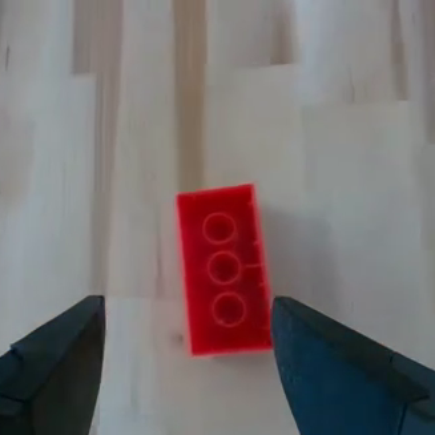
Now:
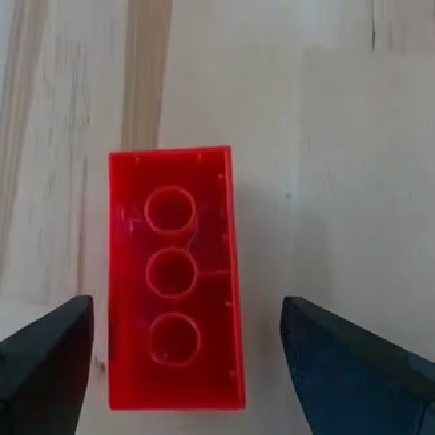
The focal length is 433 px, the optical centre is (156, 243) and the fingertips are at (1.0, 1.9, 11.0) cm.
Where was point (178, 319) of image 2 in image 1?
[231, 296]
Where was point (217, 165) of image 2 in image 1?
[246, 196]
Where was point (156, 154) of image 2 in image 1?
[206, 193]
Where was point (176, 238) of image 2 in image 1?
[224, 246]
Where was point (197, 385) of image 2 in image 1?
[245, 336]
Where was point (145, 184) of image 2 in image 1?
[201, 212]
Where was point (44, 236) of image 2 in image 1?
[133, 251]
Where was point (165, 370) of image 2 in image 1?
[224, 328]
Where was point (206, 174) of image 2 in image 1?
[240, 203]
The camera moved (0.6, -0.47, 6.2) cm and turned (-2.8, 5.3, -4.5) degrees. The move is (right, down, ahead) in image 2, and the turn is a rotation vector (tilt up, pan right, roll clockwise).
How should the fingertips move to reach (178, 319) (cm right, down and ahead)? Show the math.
Same point in image 1: (231, 296)
Lens distortion: small
With the camera's turn undone = (231, 296) rotated by (2.8, -5.3, 4.5) degrees = (187, 278)
Disparity in y = 278 - 319 = -41 px
Pixels from centre = 278 - 243 = 35 px
Depth = (focal length * move down - pixels from centre * move ahead) / disparity = (433 * (-0.47) - 35 * 6.2) / (-41) = (-203.51 - 217) / (-41) = -420.51 / (-41) = 10.3 cm
Right of the camera = (x - centre x) * depth / focal length = (178 - 156) * 10.3 / 433 = 0.5 cm
Down from the camera = (y - centre y) * depth / focal length = (319 - 243) * 10.3 / 433 = 1.8 cm
Offset = (right, down, depth) - fingertips = (0.5, 1.8, 10.3) - (1.0, 1.9, 11.0) = (-0.5, -0.1, -0.7) cm
Between the fingers? yes
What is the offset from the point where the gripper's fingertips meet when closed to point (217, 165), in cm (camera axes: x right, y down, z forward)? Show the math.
Same point in image 1: (246, 196)
Lens distortion: small
With the camera's turn undone = (246, 196) rotated by (2.8, -5.3, 4.5) degrees = (210, 181)
Disparity in y = 181 - 165 = 16 px
Pixels from centre = 181 - 243 = -62 px
Depth = (focal length * move down - pixels from centre * move ahead) / disparity = (433 * (-0.47) - (-62) * 6.2) / 16 = (-203.51 - (-384.4)) / 16 = 180.89 / 16 = 11.3 cm
Right of the camera = (x - centre x) * depth / focal length = (217 - 156) * 11.3 / 433 = 1.6 cm
Down from the camera = (y - centre y) * depth / focal length = (165 - 243) * 11.3 / 433 = -2.0 cm
Offset = (right, down, depth) - fingertips = (1.6, -2.0, 11.3) - (1.0, 1.9, 11.0) = (0.6, -3.9, 0.3) cm
Between the fingers? no
